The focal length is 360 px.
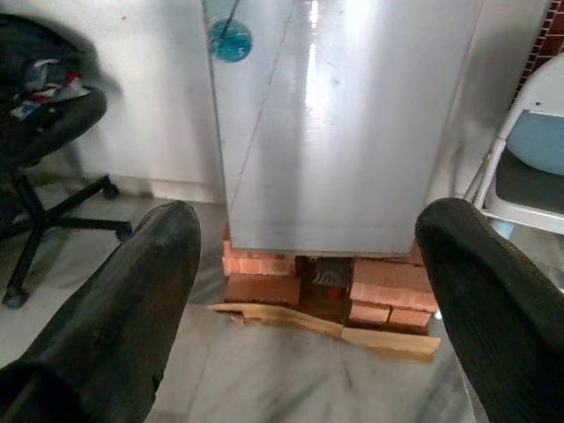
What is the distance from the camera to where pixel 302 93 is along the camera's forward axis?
636 millimetres

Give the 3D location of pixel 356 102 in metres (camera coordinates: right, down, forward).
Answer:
(0.134, -0.189, 0.640)

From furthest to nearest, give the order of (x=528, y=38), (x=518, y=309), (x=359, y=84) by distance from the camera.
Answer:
(x=528, y=38) > (x=359, y=84) > (x=518, y=309)

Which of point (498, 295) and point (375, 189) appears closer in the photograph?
point (498, 295)

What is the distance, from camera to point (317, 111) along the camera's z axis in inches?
25.70

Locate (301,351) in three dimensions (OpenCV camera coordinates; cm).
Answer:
(4.9, 35.4, 88.2)

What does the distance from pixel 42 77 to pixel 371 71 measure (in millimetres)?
869

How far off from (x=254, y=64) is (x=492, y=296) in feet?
2.01

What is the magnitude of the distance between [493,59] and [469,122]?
0.569 feet

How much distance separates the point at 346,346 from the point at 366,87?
0.62 metres

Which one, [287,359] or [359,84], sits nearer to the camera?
[359,84]

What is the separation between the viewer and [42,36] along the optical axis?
993mm

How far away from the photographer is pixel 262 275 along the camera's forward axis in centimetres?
99.0

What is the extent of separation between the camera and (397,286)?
0.82 metres

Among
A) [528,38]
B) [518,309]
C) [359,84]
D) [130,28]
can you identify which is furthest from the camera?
[130,28]

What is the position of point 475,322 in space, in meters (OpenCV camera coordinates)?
(0.041, 0.024, 0.075)

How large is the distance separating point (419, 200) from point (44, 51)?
1.04m

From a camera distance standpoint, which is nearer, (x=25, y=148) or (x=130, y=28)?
(x=25, y=148)

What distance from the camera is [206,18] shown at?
22.83 inches

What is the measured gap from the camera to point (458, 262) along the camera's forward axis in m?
0.08

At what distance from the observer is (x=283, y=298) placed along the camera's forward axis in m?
0.93

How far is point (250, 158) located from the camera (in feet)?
2.36

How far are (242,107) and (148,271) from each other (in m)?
0.62
